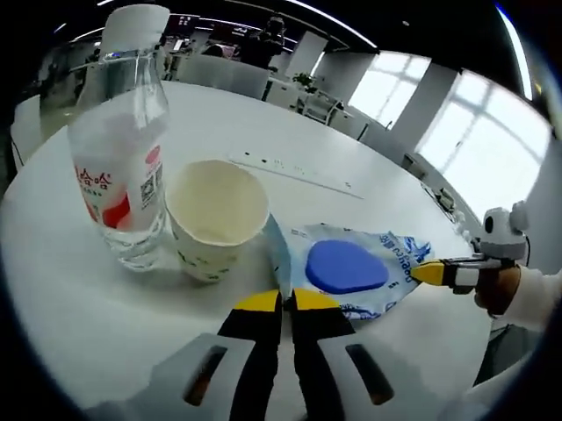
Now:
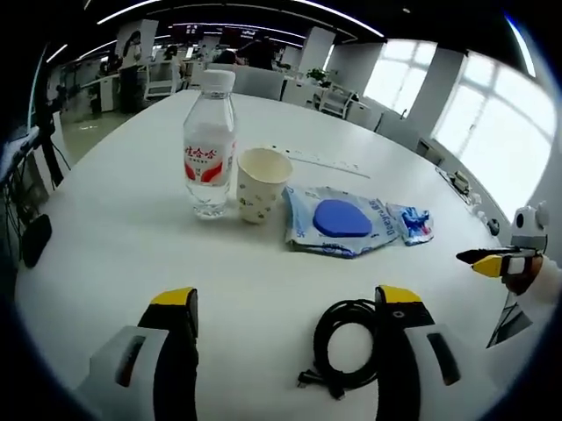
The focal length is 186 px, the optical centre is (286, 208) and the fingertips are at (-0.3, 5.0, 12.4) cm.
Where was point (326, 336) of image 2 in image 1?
out of view
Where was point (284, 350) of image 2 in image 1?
out of view
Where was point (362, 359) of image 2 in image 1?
out of view
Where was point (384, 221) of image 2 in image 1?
[402, 263]
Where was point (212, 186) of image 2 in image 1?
[125, 232]
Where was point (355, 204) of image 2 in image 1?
[360, 244]
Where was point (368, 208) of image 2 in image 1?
[379, 247]
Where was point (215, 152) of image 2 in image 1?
[109, 177]
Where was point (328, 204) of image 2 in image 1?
[325, 248]
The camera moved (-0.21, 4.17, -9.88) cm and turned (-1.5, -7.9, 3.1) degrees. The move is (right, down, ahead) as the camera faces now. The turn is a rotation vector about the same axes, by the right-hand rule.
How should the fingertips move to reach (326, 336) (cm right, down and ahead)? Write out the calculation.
In image 1: out of view, so can't triangulate
Estimated depth ≈ 15.0 cm
Right of the camera ≈ 4.0 cm
Down from the camera ≈ 12.8 cm
From the fingertips = (right, down, depth) - fingertips = (4.0, 12.8, 15.0) - (-0.3, 5.0, 12.4) = (4.3, 7.8, 2.6) cm
Is that point where the fingertips would close? no
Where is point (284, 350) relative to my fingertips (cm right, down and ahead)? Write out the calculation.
In image 1: out of view, so can't triangulate
Estimated depth ≈ 14.1 cm
Right of the camera ≈ -0.1 cm
Down from the camera ≈ 13.7 cm
From the fingertips = (right, down, depth) - fingertips = (-0.1, 13.7, 14.1) - (-0.3, 5.0, 12.4) = (0.2, 8.7, 1.7) cm
Is that point where the fingertips would close? no
